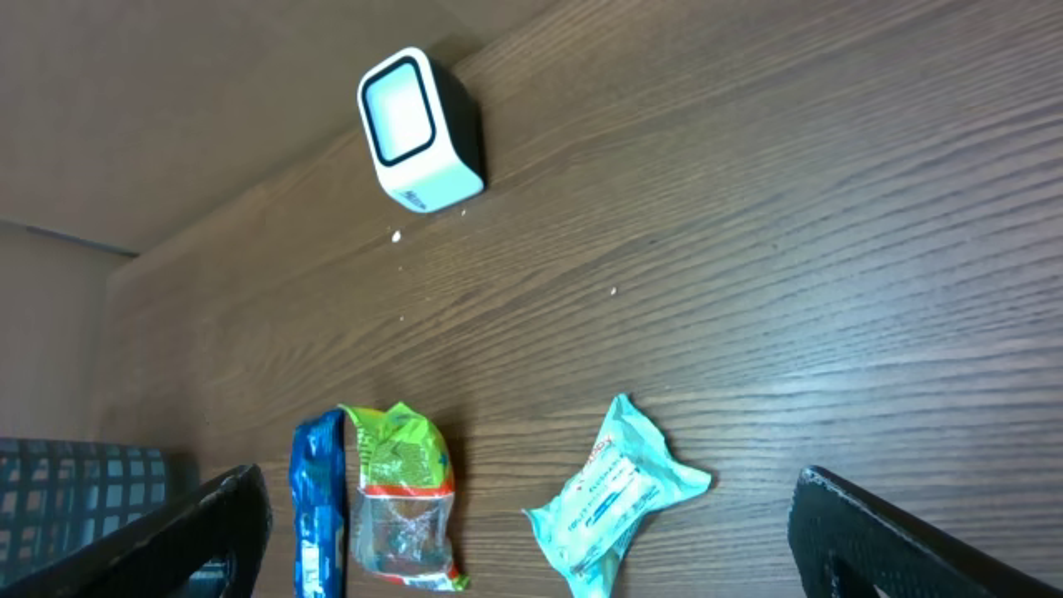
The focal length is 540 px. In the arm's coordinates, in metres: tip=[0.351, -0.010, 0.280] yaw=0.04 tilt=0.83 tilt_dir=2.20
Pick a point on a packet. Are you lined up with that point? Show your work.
Packet: at (628, 482)
Going straight down, the gripper lands at: (771, 444)
Error right in the picture ≈ -0.080 m
Error up in the picture ≈ -0.024 m
Picture right, in the arm's axes = (cos(yaw), sin(yaw)) = (cos(0.04), sin(0.04)) = (0.999, 0.040)
Picture up, in the arm's axes = (-sin(yaw), cos(yaw)) = (-0.040, 0.999)
Move = error right × picture right + error up × picture up = -0.080 × (0.999, 0.040) + (-0.024) × (-0.040, 0.999) = (-0.079, -0.027) m
Goal = tip + move = (0.351, -0.010) + (-0.079, -0.027) = (0.272, -0.037) m
Length of the move = √((-0.079)² + (-0.027)²) = 0.083 m
Lined up (within 0.02 m)? 0.083 ≥ 0.02, so no
